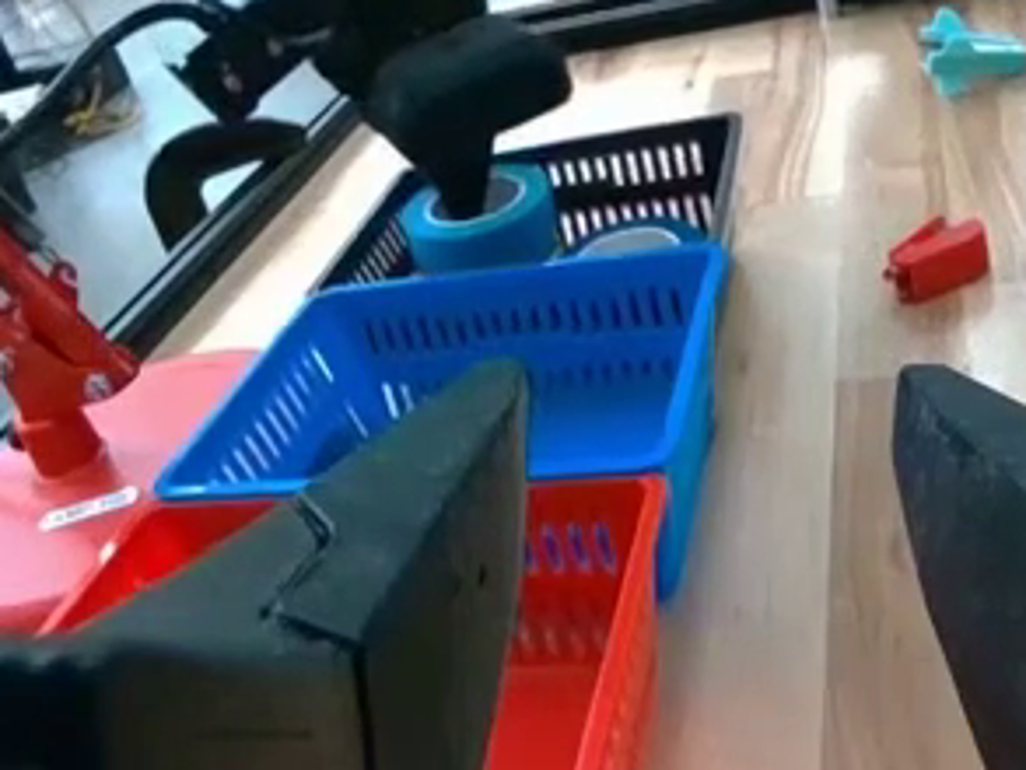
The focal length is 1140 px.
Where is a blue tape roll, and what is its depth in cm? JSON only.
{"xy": [505, 239], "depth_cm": 43.1}
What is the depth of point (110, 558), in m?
0.303
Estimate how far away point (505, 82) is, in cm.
39.4
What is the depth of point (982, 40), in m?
0.597
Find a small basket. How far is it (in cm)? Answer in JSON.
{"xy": [653, 173], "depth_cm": 48.2}
